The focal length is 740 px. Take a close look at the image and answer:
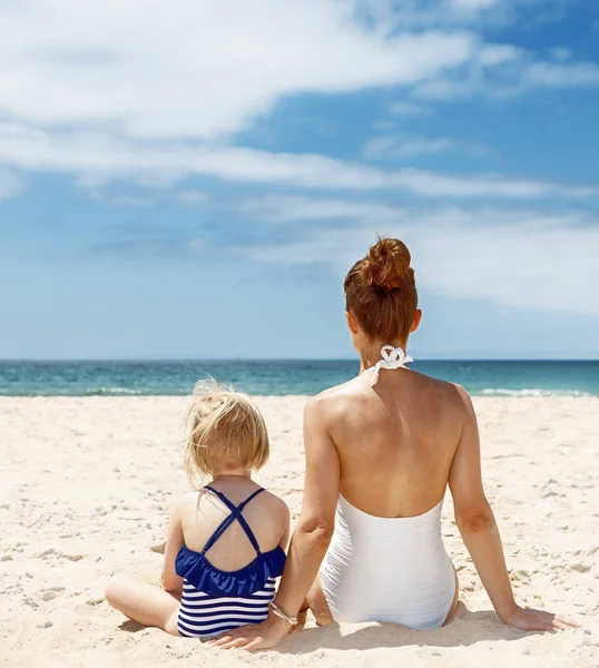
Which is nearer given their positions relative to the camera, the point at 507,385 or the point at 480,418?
the point at 480,418

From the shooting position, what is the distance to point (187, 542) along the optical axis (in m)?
3.12

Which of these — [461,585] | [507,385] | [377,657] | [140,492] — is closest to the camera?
[377,657]

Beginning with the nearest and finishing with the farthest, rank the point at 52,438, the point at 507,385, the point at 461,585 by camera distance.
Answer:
the point at 461,585, the point at 52,438, the point at 507,385

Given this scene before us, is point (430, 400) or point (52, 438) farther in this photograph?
point (52, 438)

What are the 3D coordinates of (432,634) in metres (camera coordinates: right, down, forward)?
(0.54, 1.23, 3.04)

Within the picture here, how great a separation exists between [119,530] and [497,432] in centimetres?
612

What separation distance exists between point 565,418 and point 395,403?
977cm

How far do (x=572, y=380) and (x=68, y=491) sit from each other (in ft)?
138

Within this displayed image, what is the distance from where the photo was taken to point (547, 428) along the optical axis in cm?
1032

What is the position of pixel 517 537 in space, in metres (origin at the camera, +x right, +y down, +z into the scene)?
(1.47, 1.37, 5.02)

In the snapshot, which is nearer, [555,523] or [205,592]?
[205,592]

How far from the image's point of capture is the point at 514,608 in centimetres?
313

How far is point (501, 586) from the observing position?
3.10 m

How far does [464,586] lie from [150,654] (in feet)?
6.00

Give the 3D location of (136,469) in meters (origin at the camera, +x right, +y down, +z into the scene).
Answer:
(-1.62, 1.34, 7.37)

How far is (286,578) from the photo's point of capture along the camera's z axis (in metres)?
3.04

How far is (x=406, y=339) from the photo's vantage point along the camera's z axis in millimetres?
3006

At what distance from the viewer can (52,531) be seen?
201 inches

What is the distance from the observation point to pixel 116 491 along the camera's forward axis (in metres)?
6.39

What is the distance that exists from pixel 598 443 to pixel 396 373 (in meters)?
6.63

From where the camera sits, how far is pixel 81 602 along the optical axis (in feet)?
12.4

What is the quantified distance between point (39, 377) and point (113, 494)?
3918cm
